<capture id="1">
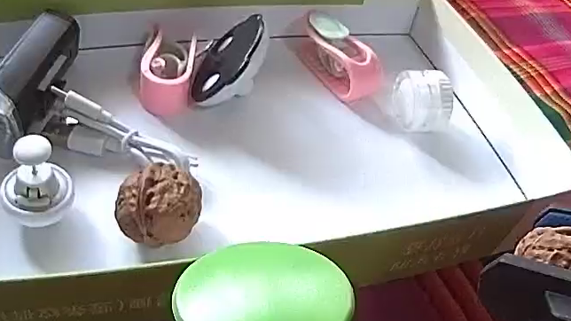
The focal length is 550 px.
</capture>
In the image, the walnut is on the left.
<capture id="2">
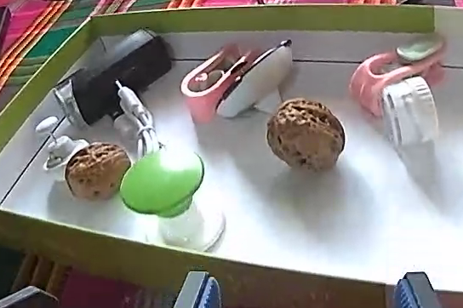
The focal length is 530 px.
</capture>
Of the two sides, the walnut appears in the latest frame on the right.
